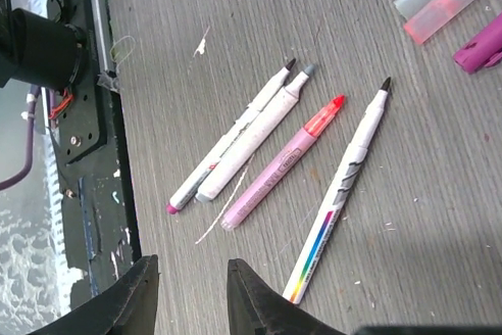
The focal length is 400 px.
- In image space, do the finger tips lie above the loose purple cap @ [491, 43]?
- no
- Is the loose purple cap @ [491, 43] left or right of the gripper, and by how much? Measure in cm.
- right 12.4 centimetres
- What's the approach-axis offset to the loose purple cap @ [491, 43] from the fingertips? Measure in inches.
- ~3.1 inches
